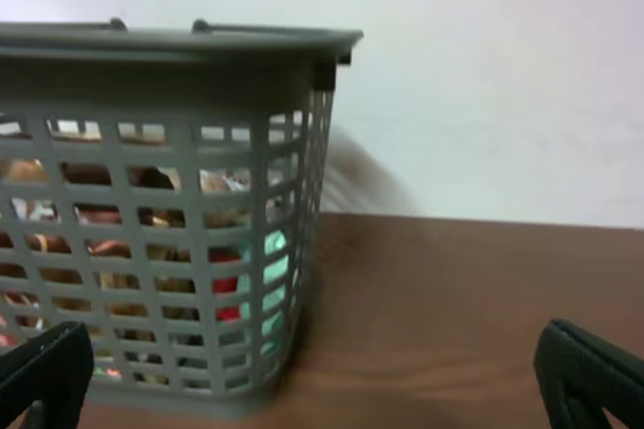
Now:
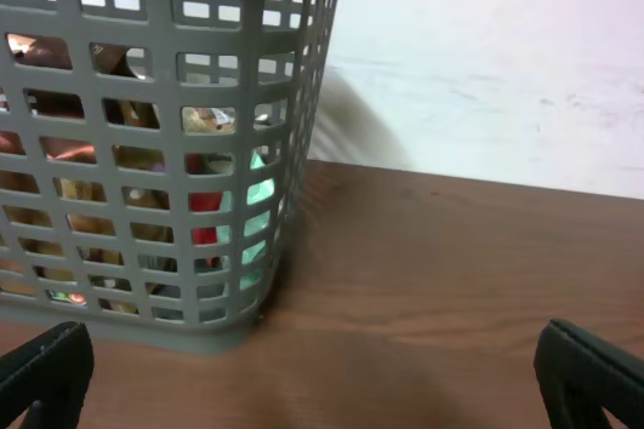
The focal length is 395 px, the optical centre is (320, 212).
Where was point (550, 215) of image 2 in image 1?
[560, 252]
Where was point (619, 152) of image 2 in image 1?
[623, 185]
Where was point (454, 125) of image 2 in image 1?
[457, 171]
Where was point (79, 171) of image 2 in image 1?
[116, 265]
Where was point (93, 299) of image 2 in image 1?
[128, 373]
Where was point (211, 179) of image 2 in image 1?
[231, 266]
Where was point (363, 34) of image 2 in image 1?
[363, 95]
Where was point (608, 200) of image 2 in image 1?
[619, 232]
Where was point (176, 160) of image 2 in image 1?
[200, 252]
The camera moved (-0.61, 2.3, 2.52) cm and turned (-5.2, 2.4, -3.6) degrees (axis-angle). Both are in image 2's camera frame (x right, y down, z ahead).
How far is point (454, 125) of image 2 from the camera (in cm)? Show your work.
Same point in image 1: (457, 171)
Lens distortion: small
Corrected for the turn = (457, 171) rotated by (5.2, -2.4, 3.6) degrees = (444, 143)
Parallax in y = 143 - 125 = 18 px
Pixels from centre = 143 - 212 = -69 px
Depth = (focal length · move down - pixels from centre · move ahead) / parallax = (395 · 2.3 - (-69) · 2.52) / 18 = (908.5 - (-173.88)) / 18 = 1082.38 / 18 = 60.1 cm
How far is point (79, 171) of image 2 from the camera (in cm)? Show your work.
Same point in image 1: (116, 265)
Lens distortion: small
Corrected for the turn = (116, 265) rotated by (5.2, -2.4, 3.6) degrees = (94, 216)
Parallax in y = 216 - 171 = 45 px
Pixels from centre = 216 - 212 = 4 px
Depth = (focal length · move down - pixels from centre · move ahead) / parallax = (395 · 2.3 - 4 · 2.52) / 45 = (908.5 - 10.08) / 45 = 898.42 / 45 = 20.0 cm
